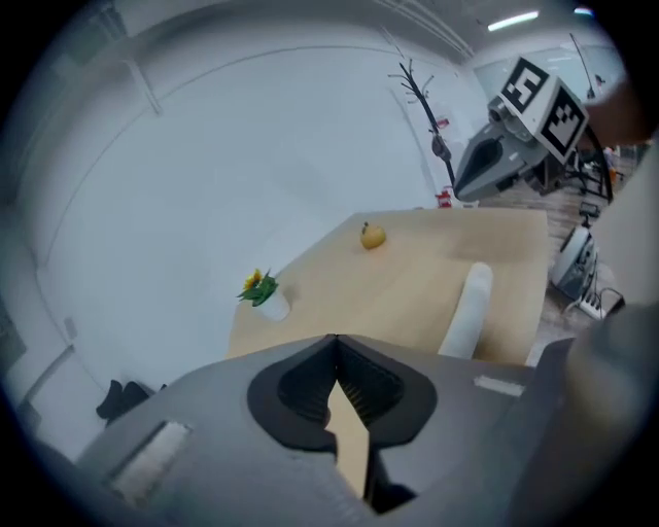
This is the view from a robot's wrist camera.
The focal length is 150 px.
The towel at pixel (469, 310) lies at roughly 0.216 m from the camera.
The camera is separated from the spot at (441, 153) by 1.065 m.
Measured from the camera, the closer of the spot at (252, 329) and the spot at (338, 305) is the spot at (338, 305).
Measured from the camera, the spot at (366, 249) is 0.587 m away.
